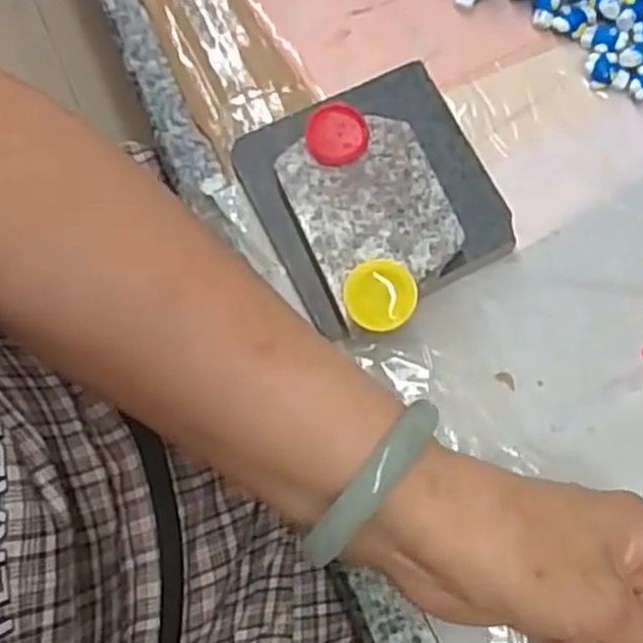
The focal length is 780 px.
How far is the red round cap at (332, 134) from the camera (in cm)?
33.0
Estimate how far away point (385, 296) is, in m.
0.311
